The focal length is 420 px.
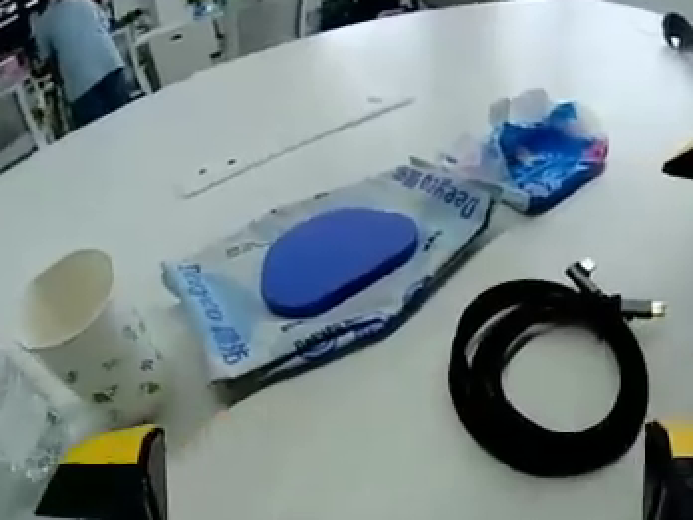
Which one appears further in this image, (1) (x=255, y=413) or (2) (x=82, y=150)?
(2) (x=82, y=150)

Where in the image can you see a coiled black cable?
(550, 373)

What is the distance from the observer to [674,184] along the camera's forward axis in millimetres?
289

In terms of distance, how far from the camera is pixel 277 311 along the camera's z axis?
243 millimetres

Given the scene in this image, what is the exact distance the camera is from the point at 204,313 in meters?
0.232

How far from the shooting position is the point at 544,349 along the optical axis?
200 mm

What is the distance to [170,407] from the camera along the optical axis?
21.3cm

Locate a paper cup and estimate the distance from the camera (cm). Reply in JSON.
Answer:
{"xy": [92, 339], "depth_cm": 15.7}

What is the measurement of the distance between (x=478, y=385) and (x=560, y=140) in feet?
0.855

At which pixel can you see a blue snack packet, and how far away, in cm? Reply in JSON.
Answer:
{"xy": [546, 142], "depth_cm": 33.1}

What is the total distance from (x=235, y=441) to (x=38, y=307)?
129 millimetres

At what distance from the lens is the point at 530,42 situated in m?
0.685

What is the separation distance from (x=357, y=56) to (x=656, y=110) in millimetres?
515

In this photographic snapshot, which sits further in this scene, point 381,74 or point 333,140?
point 381,74

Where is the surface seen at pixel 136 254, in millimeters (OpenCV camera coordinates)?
(-184, -5, 336)

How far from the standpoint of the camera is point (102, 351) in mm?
164

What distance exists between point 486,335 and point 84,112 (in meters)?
2.463

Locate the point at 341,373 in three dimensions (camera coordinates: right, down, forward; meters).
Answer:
(-0.003, 0.059, 0.215)

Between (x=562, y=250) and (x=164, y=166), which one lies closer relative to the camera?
(x=562, y=250)

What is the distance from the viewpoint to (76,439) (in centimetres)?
20.1
